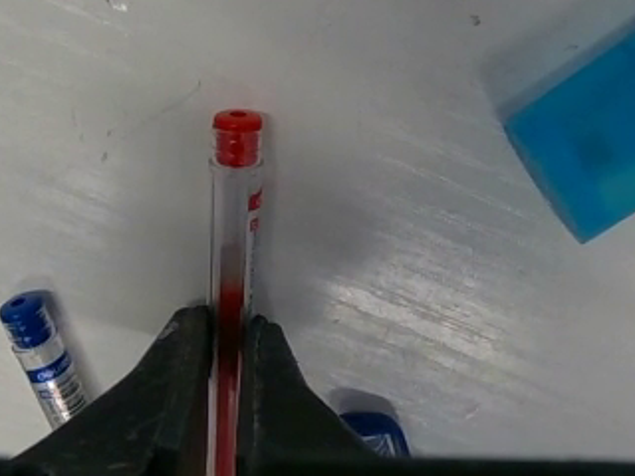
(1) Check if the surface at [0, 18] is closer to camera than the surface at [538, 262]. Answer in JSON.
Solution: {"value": true}
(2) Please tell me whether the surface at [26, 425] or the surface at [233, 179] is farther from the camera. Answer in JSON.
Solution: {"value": "surface at [26, 425]"}
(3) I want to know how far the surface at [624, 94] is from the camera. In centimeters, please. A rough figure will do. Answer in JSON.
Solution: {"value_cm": 12}
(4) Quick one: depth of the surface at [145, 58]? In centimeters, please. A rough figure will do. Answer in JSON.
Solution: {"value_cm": 13}
